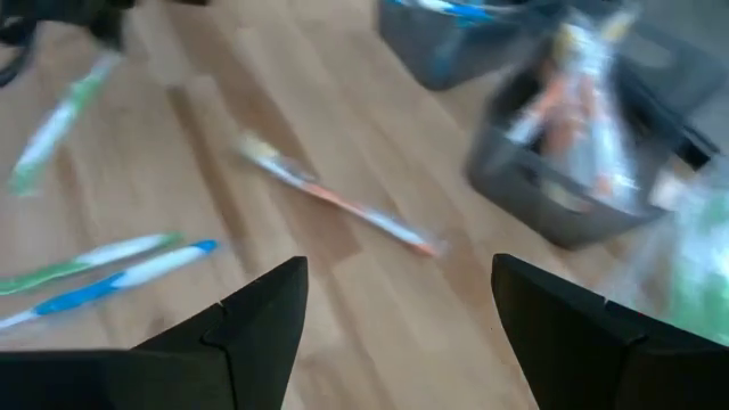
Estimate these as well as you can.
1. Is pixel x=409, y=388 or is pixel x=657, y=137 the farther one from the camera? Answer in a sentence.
Pixel x=657, y=137 is the farther one.
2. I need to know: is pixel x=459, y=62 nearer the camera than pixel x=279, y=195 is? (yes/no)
no
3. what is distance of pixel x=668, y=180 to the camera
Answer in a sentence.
It's about 33.7 centimeters away.
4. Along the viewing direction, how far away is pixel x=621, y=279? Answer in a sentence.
It's 29.6 centimeters away.
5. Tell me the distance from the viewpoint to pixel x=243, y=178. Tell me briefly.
About 31.5 centimeters.
